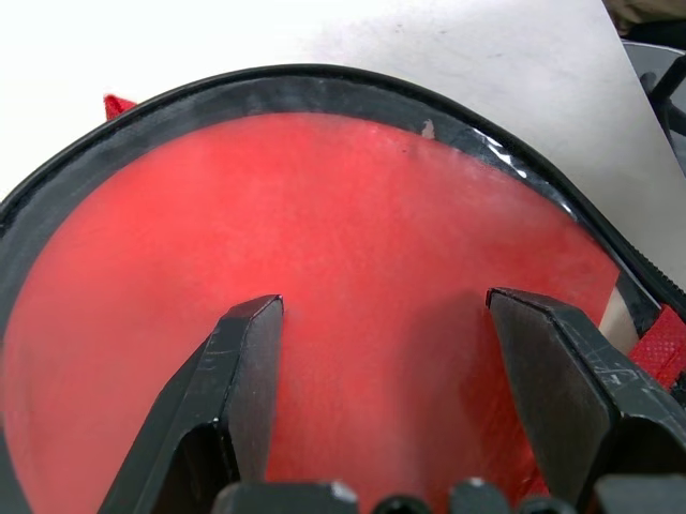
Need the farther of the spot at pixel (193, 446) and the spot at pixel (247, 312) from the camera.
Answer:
spot at pixel (247, 312)
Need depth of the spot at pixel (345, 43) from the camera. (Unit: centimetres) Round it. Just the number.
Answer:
18
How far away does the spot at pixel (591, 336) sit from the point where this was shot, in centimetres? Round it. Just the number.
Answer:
7
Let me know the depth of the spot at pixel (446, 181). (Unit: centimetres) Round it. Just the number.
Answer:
13
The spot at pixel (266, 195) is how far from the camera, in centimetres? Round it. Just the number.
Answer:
13
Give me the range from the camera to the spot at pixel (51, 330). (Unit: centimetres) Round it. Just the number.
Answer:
11
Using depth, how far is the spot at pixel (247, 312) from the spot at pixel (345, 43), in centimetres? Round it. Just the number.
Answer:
14
